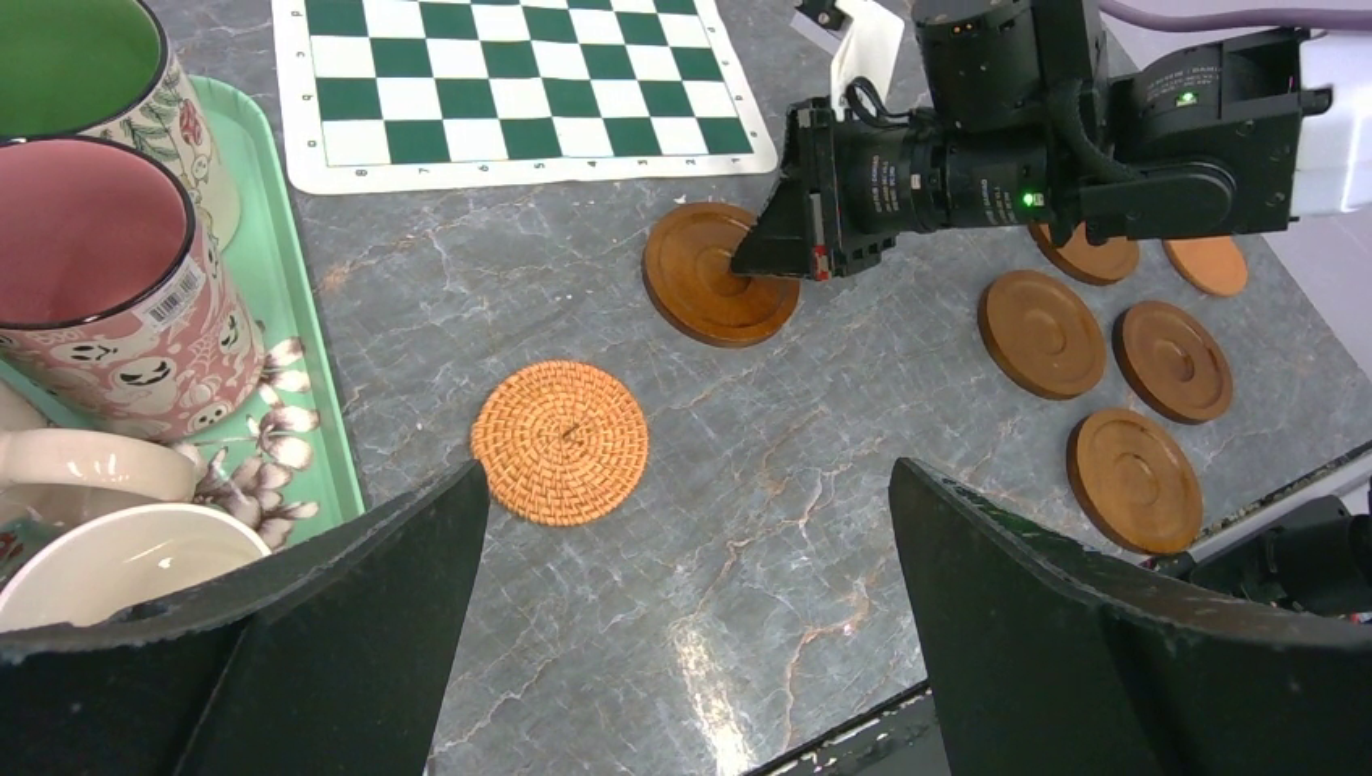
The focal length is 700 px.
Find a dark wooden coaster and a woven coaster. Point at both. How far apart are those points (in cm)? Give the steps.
Dark wooden coaster: at (727, 307), depth ≈ 46.2 cm
Woven coaster: at (558, 432), depth ≈ 39.8 cm
Difference in the image plane ≈ 12.5 cm
Depth difference = 46.2 - 39.8 = 6.4 cm
Distance = √(difference in the image plane² + depth difference²) = √(12.5² + 6.4²) = 14.0 cm
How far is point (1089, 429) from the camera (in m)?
0.51
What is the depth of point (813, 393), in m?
0.46
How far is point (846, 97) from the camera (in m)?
0.38
